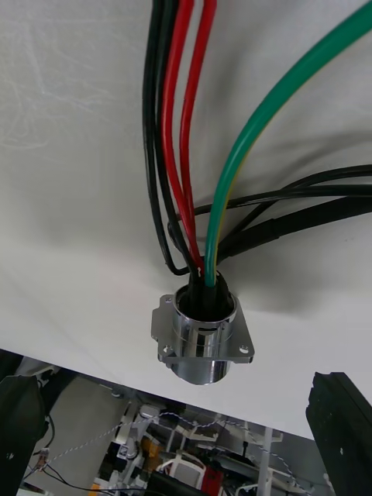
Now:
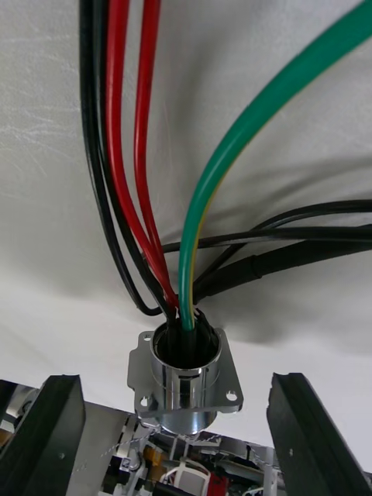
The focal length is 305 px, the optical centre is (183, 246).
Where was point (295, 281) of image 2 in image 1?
[307, 247]
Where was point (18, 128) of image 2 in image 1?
[76, 98]
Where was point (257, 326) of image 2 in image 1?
[269, 293]
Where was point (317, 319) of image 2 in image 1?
[324, 285]
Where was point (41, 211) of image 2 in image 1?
[84, 176]
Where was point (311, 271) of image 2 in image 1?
[322, 237]
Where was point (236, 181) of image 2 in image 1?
[262, 150]
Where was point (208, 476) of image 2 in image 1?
[203, 469]
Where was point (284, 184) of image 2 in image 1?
[304, 153]
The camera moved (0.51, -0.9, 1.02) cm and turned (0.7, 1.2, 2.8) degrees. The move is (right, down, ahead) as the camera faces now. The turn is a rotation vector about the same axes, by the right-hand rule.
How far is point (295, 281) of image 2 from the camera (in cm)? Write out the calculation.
Match in image 1: (307, 247)
Lens distortion: small
Corrected for the turn = (307, 247) rotated by (-0.7, -1.2, -2.8) degrees = (300, 245)
Parallax in y = 245 − 281 = -36 px
Pixels from centre = 245 − 246 = -1 px
Depth = (focal length × move down − pixels from centre × move ahead) ÷ parallax = (305 × (-0.9) − (-1) × 1.02) ÷ (-36) = (-274.5 − (-1.02)) ÷ (-36) = -273.48 ÷ (-36) = 7.6 cm
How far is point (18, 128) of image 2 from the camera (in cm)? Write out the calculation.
Match in image 1: (76, 98)
Lens distortion: small
Corrected for the turn = (76, 98) rotated by (-0.7, -1.2, -2.8) degrees = (62, 107)
Parallax in x = 62 − 18 = 44 px
Pixels from centre = 62 − 183 = -121 px
Depth = (focal length × move right − pixels from centre × move ahead) ÷ parallax = (305 × 0.51 − (-121) × 1.02) ÷ 44 = (155.55 − (-123.42)) ÷ 44 = 278.97 ÷ 44 = 6.3 cm
